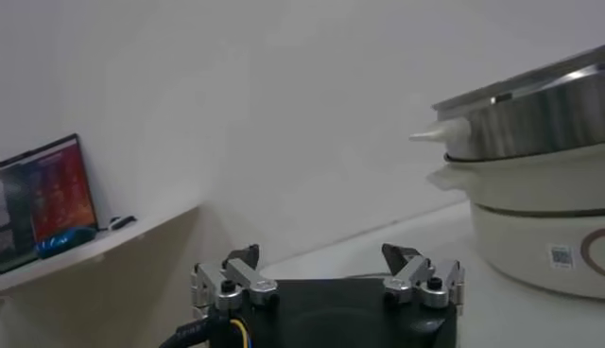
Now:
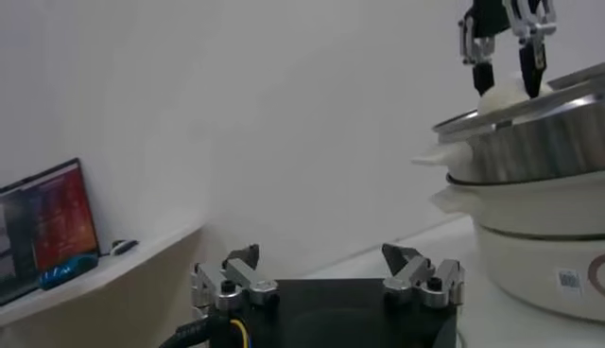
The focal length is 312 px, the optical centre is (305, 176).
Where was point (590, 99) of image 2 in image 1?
[592, 70]
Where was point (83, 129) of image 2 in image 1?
[82, 104]
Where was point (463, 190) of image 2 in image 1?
[460, 167]
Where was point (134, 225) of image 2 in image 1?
[132, 202]
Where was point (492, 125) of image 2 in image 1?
[492, 99]
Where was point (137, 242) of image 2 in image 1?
[134, 218]
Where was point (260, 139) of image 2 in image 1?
[259, 118]
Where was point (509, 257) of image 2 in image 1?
[503, 235]
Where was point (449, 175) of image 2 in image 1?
[447, 154]
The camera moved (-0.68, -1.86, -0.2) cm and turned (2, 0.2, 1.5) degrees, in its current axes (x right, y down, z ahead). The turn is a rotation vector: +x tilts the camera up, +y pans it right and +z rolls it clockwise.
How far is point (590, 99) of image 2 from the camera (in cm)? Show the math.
Same point in image 1: (592, 70)
Lens distortion: small
Corrected for the turn = (592, 70) rotated by (-2, -0.2, -1.5) degrees = (584, 75)
Shift in y = 75 − 99 = -24 px
Pixels from centre = 75 − 176 = -101 px
Depth = (focal length × move down − pixels from centre × move ahead) / shift = (312 × (-1.86) − (-101) × (-0.2)) / (-24) = (-580.32 − 20.2) / (-24) = -600.52 / (-24) = 25.0 cm
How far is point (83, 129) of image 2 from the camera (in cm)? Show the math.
Same point in image 1: (82, 104)
Lens distortion: small
Corrected for the turn = (82, 104) rotated by (-2, -0.2, -1.5) degrees = (80, 121)
Shift in y = 121 − 129 = -8 px, too small to triangulate
Depth by eye ≈ 73.2 cm
